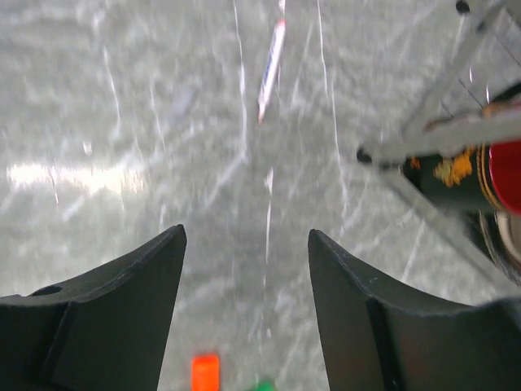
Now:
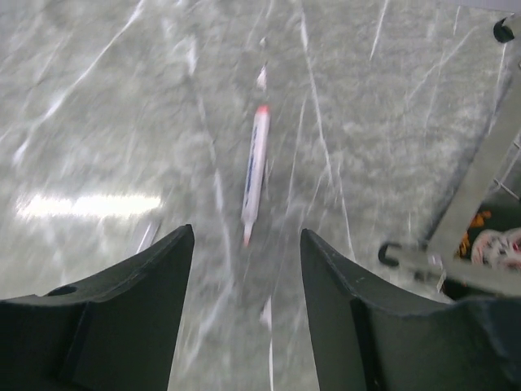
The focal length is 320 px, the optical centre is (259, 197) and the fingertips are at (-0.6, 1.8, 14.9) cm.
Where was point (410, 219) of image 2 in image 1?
[383, 133]
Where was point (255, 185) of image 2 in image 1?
[270, 80]
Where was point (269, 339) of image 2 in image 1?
[269, 201]
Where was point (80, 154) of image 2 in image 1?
[141, 29]
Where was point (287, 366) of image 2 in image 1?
[280, 224]
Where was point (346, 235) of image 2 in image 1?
[334, 134]
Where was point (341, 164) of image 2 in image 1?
[334, 79]
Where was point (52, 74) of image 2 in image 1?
out of view
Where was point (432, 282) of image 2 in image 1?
[395, 169]
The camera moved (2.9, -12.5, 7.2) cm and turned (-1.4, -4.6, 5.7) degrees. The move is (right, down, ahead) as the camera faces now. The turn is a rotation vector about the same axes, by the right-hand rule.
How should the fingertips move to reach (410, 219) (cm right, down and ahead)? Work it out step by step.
Match in image 1: (383, 133)
Lens distortion: small
With the camera's turn undone = (383, 133) rotated by (1.4, 4.6, -5.7) degrees = (407, 109)
Parallax in y = 109 - 219 = -110 px
Pixels from centre = 109 - 197 = -88 px
Depth = (focal length * move down - pixels from centre * move ahead) / parallax = (320 * (-12.5) - (-88) * 7.2) / (-110) = (-4000 - (-633.6)) / (-110) = -3366.4 / (-110) = 30.6 cm
Right of the camera ~ 14.6 cm
Down from the camera ~ 2.1 cm
Offset = (right, down, depth) - fingertips = (14.6, 2.1, 30.6) - (-0.6, 1.8, 14.9) = (15.2, 0.3, 15.7) cm
Between the fingers? no
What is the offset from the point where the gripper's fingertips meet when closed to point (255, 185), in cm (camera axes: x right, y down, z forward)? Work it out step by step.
Match in image 1: (270, 80)
Lens distortion: small
With the camera's turn undone = (270, 80) rotated by (1.4, 4.6, -5.7) degrees = (284, 69)
Parallax in y = 69 - 185 = -116 px
Pixels from centre = 69 - 197 = -128 px
Depth = (focal length * move down - pixels from centre * move ahead) / parallax = (320 * (-12.5) - (-128) * 7.2) / (-116) = (-4000 - (-921.6)) / (-116) = -3078.4 / (-116) = 26.5 cm
Right of the camera = (x - centre x) * depth / focal length = (255 - 259) * 26.5 / 320 = -0.3 cm
Down from the camera = (y - centre y) * depth / focal length = (185 - 197) * 26.5 / 320 = -1.0 cm
Offset = (right, down, depth) - fingertips = (-0.3, -1.0, 26.5) - (-0.6, 1.8, 14.9) = (0.3, -2.8, 11.6) cm
Between the fingers? no
